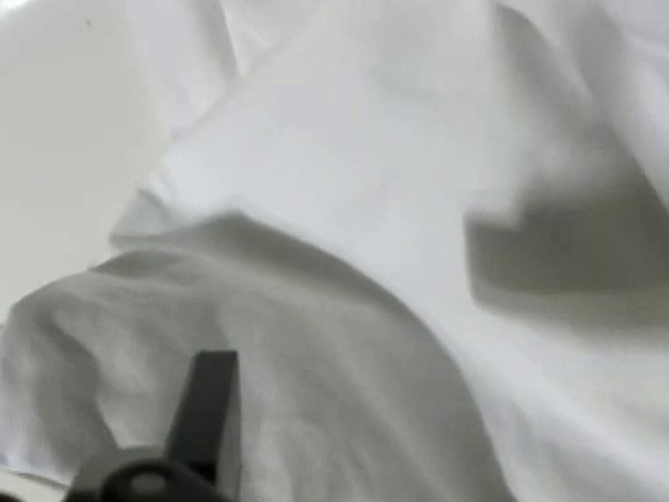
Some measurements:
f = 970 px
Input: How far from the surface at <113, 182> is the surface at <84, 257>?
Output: Approximately 3cm.
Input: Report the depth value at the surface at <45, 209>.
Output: Approximately 29cm.
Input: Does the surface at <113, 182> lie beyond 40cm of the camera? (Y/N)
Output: N.
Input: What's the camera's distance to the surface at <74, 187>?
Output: Approximately 29cm.
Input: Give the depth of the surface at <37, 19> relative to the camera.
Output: Approximately 27cm.
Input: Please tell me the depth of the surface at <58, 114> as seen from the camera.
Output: Approximately 28cm.
